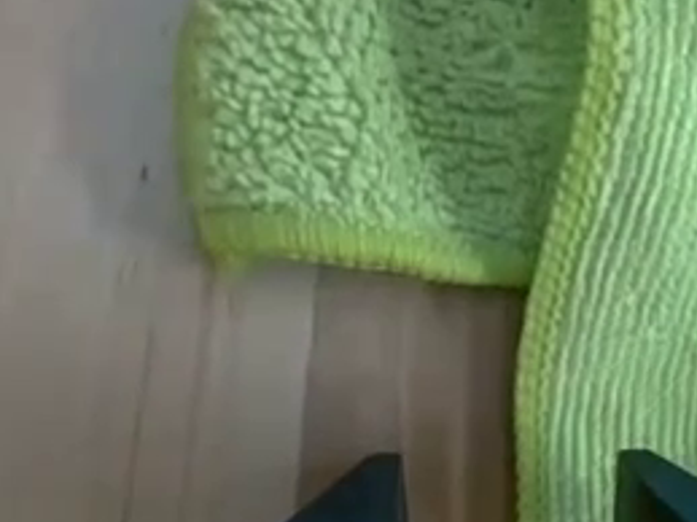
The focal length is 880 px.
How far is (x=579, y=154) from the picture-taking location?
0.343 feet

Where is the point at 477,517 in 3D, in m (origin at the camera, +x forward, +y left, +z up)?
(0.106, -0.016, -0.032)

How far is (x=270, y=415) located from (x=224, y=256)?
0.019 metres

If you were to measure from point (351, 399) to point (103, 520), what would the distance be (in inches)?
1.22

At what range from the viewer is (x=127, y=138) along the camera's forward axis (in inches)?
4.06

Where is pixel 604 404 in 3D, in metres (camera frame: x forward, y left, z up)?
(0.105, -0.032, -0.018)

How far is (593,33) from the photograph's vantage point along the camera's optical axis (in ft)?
0.344

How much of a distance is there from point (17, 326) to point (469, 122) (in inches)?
2.22

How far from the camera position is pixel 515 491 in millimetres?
107

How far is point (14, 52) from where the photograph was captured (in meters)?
0.102

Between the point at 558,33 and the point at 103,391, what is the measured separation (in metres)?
0.069

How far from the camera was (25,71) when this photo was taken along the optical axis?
102 mm

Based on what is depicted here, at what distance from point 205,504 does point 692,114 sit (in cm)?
7.5

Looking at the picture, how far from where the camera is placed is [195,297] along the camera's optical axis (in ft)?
0.337

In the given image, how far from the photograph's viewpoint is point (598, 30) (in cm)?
10.4

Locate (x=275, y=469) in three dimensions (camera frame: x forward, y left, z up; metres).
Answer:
(0.102, 0.008, -0.025)

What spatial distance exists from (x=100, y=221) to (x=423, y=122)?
1.52 inches

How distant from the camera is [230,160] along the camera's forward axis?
3.88 inches
